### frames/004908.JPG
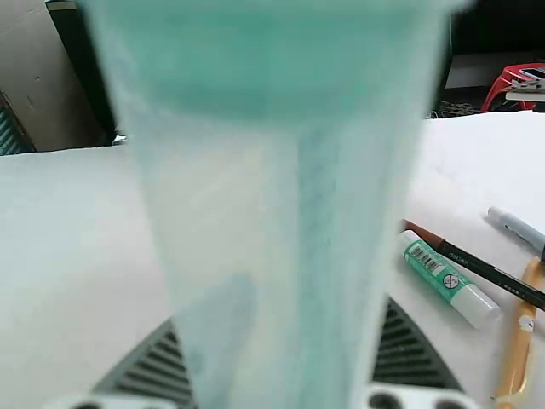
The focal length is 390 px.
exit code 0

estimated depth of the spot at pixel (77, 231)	28 cm.
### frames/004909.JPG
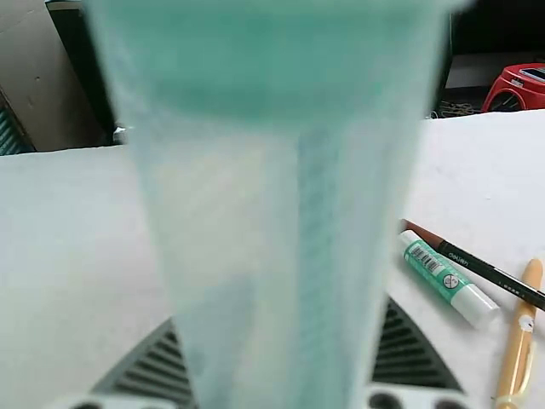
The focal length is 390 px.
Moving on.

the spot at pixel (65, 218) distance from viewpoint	29 cm.
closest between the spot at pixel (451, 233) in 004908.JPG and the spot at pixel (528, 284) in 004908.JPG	The spot at pixel (528, 284) in 004908.JPG.
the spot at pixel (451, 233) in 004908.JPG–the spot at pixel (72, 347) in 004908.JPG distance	26 cm.
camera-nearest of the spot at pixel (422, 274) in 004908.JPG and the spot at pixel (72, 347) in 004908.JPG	The spot at pixel (72, 347) in 004908.JPG.
